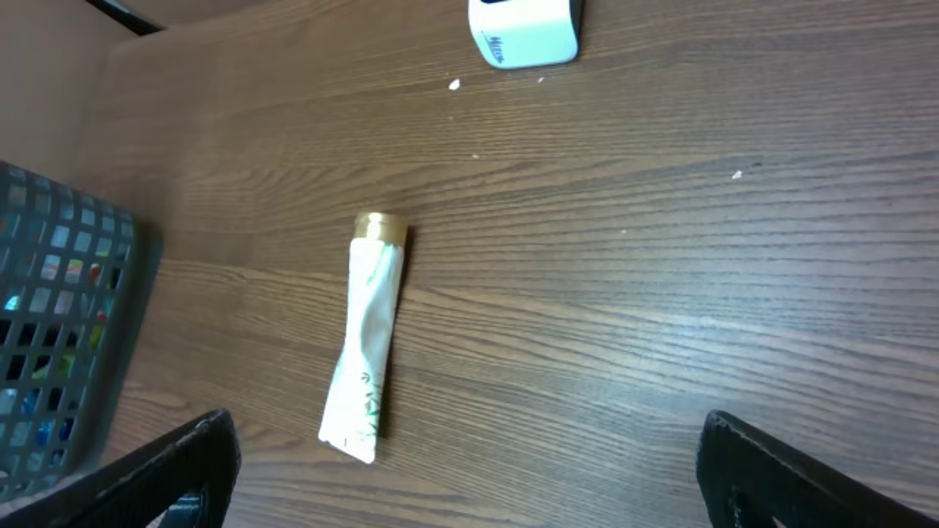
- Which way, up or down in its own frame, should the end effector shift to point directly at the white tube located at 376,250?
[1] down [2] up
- [1]
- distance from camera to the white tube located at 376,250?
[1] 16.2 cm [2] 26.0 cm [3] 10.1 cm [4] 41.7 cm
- [4]
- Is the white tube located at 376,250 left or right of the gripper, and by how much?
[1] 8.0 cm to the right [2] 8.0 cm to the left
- [2]
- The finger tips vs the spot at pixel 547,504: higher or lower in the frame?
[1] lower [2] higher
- [2]
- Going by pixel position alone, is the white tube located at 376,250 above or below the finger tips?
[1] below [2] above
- [2]
